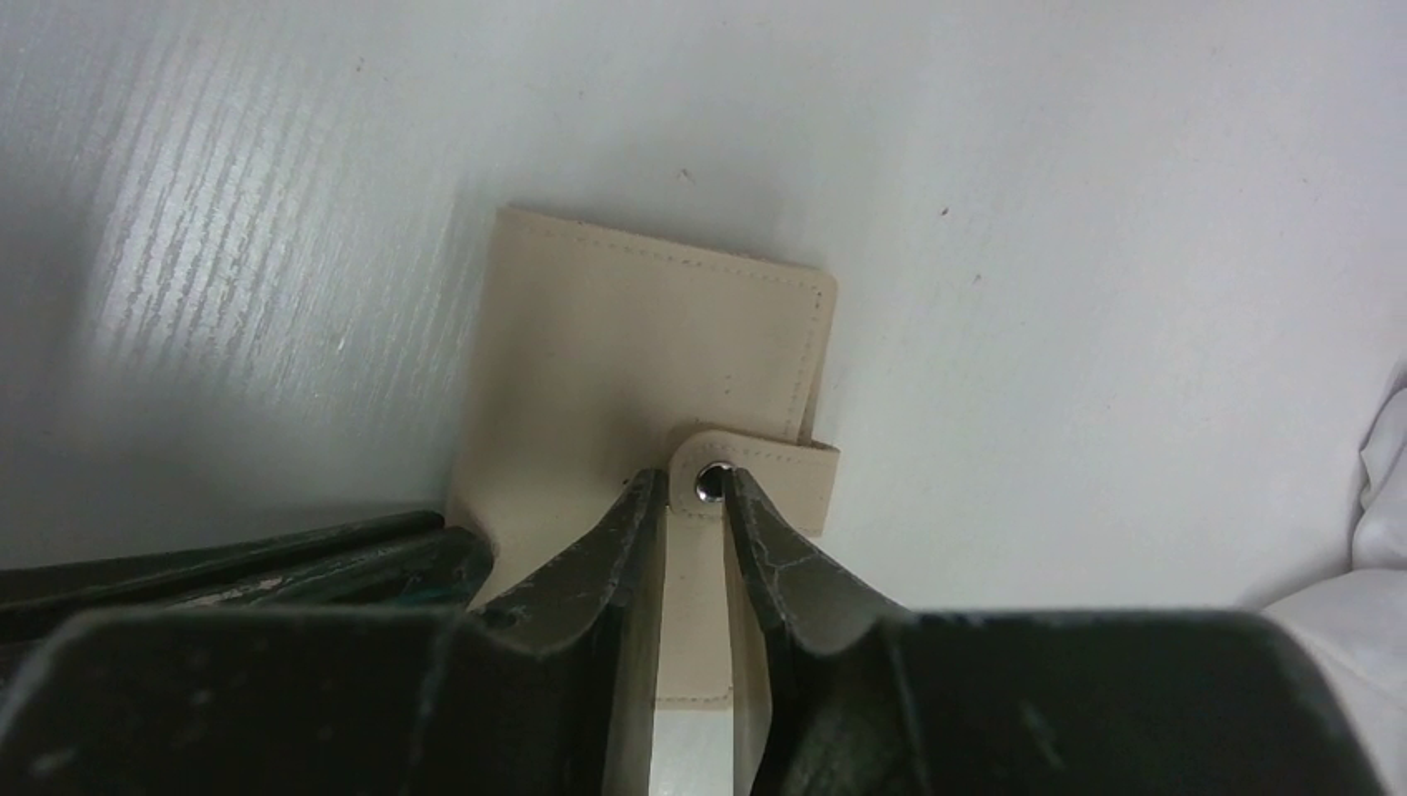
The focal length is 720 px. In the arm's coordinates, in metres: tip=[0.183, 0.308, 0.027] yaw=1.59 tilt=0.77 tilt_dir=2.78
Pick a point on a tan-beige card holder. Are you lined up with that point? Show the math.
Tan-beige card holder: pixel (647, 355)
Spot straight below the gripper: (685, 474)
Error right in the picture ≈ -0.008 m
Error up in the picture ≈ 0.025 m
Picture right, in the arm's axes = (cos(yaw), sin(yaw)) = (cos(1.59), sin(1.59)) = (-0.019, 1.000)
Picture up, in the arm's axes = (-sin(yaw), cos(yaw)) = (-1.000, -0.019)
Move = error right · picture right + error up · picture up = -0.008 · (-0.019, 1.000) + 0.025 · (-1.000, -0.019) = (-0.025, -0.008) m
Goal = tip + move = (0.183, 0.308) + (-0.025, -0.008) = (0.158, 0.300) m
Length of the move = √((-0.025)² + (-0.008)²) = 0.026 m
Lined up (within 0.02 m)? 0.026 ≥ 0.02, so no
